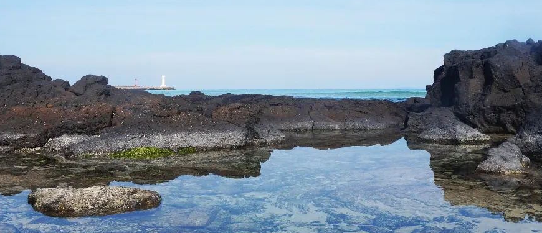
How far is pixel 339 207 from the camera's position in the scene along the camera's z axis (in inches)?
319

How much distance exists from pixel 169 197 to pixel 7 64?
39.2 feet

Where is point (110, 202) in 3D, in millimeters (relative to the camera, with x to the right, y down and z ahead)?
(-2392, 1286, 7791)

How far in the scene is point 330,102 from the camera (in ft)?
83.2

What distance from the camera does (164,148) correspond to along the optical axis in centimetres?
1475

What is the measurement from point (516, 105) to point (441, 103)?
551cm

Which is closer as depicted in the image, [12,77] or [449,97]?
[12,77]

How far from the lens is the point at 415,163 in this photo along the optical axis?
12.8 meters

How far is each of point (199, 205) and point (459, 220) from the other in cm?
398

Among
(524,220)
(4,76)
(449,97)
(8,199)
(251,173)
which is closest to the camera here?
(524,220)

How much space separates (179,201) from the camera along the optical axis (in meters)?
8.58

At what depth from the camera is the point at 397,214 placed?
297 inches

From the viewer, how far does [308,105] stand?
2462 cm

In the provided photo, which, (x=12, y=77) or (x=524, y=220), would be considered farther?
(x=12, y=77)

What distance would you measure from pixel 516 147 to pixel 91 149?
1099 centimetres

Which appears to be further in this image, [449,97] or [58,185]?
[449,97]

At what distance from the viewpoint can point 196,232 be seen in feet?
22.2

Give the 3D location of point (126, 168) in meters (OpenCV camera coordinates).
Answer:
(-3.39, 1.22, 12.27)

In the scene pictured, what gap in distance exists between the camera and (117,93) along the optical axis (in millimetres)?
18427

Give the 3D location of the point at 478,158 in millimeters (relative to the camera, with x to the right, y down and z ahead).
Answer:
(5480, 1101, 13245)

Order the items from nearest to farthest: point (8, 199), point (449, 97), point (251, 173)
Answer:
1. point (8, 199)
2. point (251, 173)
3. point (449, 97)

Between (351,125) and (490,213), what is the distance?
611 inches

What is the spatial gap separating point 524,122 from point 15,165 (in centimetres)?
1389
